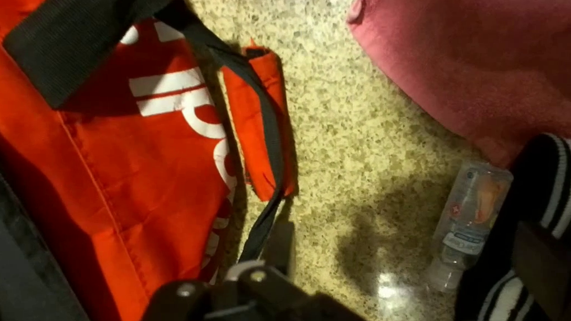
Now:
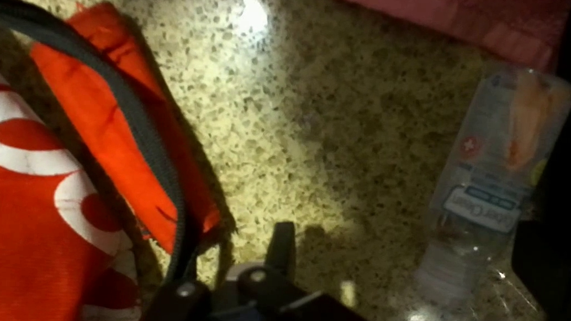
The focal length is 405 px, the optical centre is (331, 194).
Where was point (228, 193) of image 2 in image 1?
[300, 173]
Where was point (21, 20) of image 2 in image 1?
[231, 61]
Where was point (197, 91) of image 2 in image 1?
[303, 111]
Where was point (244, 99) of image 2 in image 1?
[328, 125]
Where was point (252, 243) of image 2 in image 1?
[304, 205]
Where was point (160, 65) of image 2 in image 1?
[287, 89]
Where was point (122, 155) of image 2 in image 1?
[252, 138]
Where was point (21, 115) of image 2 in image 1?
[208, 102]
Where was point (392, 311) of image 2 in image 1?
[370, 270]
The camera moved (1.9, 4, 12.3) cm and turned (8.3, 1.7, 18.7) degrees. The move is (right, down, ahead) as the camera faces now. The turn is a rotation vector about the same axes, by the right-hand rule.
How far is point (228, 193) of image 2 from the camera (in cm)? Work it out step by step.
In image 1: (300, 173)
Lens distortion: small
Corrected for the turn = (300, 173) rotated by (-8.3, -1.7, -18.7) degrees = (292, 244)
Shift in x = 292 − 228 = 64 px
Pixels from centre = 292 − 331 = -39 px
Depth = (focal length × move right − pixels from centre × move ahead) ÷ shift = (405 × 1.9 − (-39) × 12.3) ÷ 64 = (769.5 − (-479.7)) ÷ 64 = 1249.2 ÷ 64 = 19.5 cm
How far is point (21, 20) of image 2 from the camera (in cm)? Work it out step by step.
In image 1: (231, 61)
Lens distortion: small
Corrected for the turn = (231, 61) rotated by (-8.3, -1.7, -18.7) degrees = (194, 161)
Shift in x = 194 − 21 = 173 px
Pixels from centre = 194 − 331 = -137 px
Depth = (focal length × move right − pixels from centre × move ahead) ÷ shift = (405 × 1.9 − (-137) × 12.3) ÷ 173 = (769.5 − (-1685.1)) ÷ 173 = 2454.6 ÷ 173 = 14.2 cm
